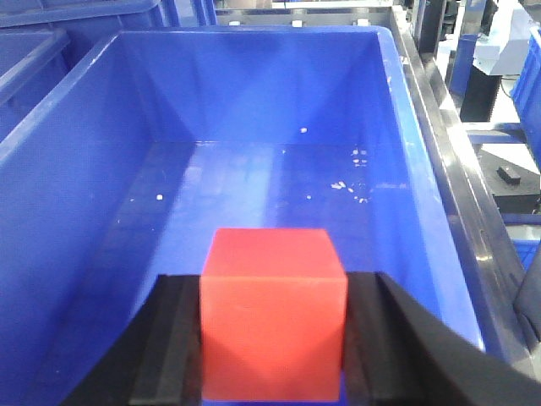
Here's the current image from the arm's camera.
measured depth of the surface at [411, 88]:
73 cm
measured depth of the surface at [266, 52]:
54 cm
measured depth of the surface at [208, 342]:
10 cm
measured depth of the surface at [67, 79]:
45 cm
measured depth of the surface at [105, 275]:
46 cm
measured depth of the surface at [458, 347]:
8 cm
